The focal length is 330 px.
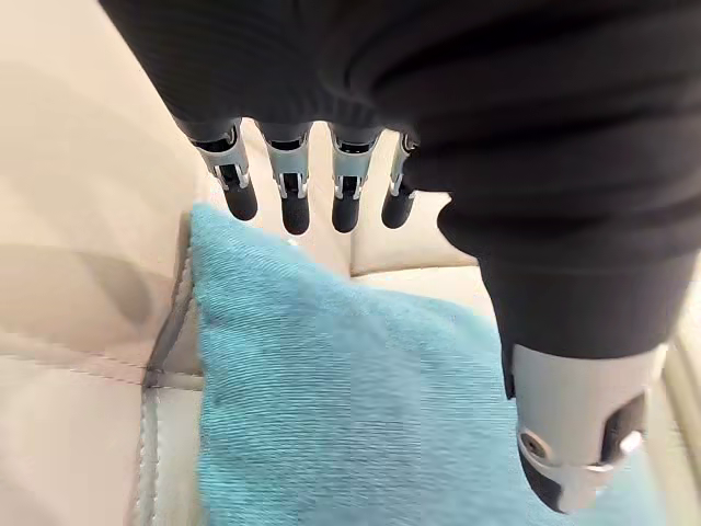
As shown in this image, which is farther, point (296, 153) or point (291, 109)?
point (296, 153)

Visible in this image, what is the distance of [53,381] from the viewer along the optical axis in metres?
0.128

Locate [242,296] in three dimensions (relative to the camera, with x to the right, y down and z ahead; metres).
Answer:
(-0.055, 0.011, 0.155)

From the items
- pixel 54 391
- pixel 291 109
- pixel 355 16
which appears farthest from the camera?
pixel 54 391

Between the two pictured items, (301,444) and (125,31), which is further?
(301,444)

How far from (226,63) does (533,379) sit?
0.305 ft

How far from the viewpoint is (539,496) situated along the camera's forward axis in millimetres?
88

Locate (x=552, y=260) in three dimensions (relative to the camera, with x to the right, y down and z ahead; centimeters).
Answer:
(3.1, -0.2, 5.3)

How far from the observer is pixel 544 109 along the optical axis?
4.6 centimetres

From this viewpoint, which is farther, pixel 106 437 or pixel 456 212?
pixel 106 437

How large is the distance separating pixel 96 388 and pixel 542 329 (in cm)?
16.5

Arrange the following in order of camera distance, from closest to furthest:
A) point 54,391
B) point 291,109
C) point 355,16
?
1. point 355,16
2. point 291,109
3. point 54,391

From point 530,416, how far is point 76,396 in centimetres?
16.3

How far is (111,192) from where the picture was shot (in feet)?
0.511

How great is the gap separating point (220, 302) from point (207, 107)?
3.52 inches

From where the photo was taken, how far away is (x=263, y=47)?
6.6 centimetres

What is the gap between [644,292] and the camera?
5.0 centimetres

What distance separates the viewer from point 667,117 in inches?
1.70

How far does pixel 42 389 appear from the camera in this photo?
0.409 ft

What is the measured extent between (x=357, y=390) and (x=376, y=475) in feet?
0.107

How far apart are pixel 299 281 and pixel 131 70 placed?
0.152m

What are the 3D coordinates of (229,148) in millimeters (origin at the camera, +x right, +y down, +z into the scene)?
(-50, -48, 127)

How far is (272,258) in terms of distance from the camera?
16.8 centimetres
